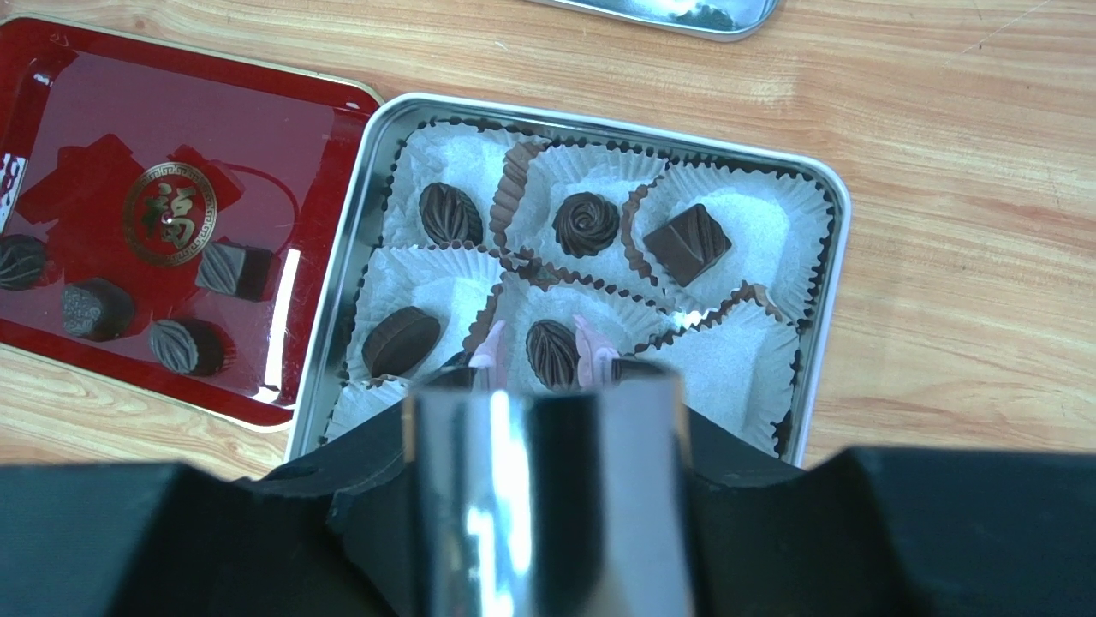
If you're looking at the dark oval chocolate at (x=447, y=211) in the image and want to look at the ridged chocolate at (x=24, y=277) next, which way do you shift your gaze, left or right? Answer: left
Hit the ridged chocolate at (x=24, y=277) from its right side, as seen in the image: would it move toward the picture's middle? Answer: no
